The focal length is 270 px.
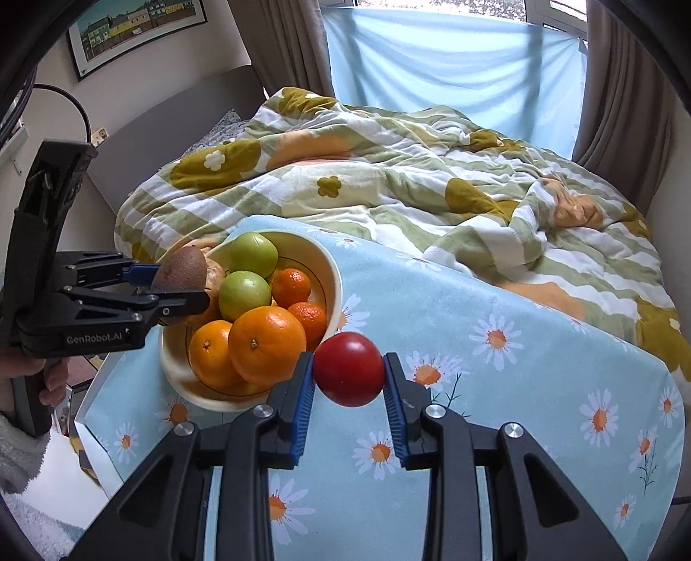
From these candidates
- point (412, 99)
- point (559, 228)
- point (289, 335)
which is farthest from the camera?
point (412, 99)

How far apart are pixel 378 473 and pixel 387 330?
0.126m

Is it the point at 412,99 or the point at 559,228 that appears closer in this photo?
the point at 559,228

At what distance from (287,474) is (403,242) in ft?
1.465

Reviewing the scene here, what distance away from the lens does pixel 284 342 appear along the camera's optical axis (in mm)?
171

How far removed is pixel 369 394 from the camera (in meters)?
0.104

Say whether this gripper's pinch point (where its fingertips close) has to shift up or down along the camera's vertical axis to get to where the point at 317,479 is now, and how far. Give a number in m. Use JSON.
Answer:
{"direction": "down", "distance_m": 0.108}

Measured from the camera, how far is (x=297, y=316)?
212mm

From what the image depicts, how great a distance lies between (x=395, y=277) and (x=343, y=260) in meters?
0.062

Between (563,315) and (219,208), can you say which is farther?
(219,208)

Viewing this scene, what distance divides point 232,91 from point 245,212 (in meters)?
1.010

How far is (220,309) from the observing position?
23.0cm

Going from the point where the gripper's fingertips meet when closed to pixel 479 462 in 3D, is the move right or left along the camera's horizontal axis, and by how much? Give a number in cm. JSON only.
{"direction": "right", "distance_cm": 3.9}

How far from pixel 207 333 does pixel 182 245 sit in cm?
63.7

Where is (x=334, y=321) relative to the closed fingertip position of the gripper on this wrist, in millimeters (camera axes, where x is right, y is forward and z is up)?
(-10, 80, 16)

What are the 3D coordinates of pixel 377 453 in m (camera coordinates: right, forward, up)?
(0.024, 0.178, -0.123)

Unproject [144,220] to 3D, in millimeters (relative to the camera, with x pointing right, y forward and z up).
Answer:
(-711, 706, 263)

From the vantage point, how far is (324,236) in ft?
1.068

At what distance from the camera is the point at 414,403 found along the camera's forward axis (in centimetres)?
8.1

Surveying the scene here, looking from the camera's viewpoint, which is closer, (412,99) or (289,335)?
(289,335)

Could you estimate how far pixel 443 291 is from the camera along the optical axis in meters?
0.253

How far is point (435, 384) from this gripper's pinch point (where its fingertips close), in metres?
0.110

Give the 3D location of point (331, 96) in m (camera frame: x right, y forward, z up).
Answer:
(-0.076, 1.150, 1.084)

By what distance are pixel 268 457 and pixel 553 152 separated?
130.6 cm

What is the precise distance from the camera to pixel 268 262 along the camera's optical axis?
26.0cm

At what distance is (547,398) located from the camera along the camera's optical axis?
171 mm

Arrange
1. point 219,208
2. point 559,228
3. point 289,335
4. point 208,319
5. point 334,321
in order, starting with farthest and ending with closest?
point 219,208
point 559,228
point 208,319
point 334,321
point 289,335
